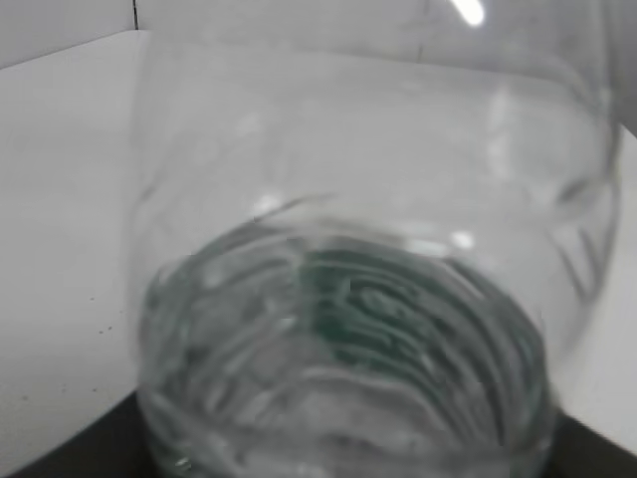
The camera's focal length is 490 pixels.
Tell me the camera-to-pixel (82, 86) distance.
440 mm
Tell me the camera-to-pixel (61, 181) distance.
283 mm
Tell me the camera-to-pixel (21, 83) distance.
428 mm
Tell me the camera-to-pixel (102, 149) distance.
327 mm
